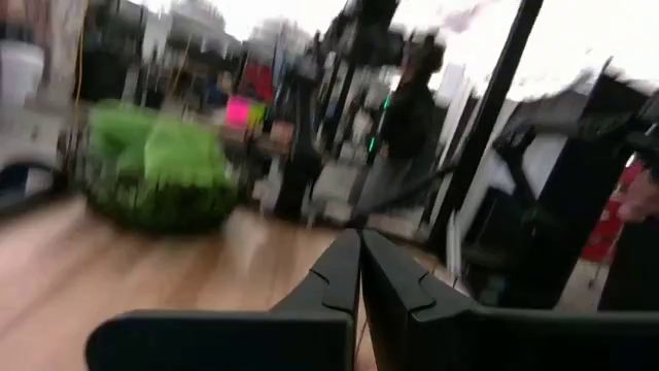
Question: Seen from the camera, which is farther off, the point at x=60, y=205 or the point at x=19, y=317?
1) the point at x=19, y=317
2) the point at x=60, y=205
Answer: 2) the point at x=60, y=205

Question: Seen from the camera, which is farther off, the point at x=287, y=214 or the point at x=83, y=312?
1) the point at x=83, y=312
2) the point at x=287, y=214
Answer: 2) the point at x=287, y=214

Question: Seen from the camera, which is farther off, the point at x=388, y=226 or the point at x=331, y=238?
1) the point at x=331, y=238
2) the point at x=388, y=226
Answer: 2) the point at x=388, y=226

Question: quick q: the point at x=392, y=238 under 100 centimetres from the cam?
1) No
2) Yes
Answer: 2) Yes

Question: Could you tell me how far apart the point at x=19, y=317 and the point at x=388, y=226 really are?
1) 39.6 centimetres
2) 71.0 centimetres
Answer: 2) 71.0 centimetres

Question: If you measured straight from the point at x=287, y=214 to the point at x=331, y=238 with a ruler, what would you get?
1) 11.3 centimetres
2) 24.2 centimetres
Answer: 1) 11.3 centimetres

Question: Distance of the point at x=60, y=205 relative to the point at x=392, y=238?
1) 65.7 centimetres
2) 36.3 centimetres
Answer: 1) 65.7 centimetres

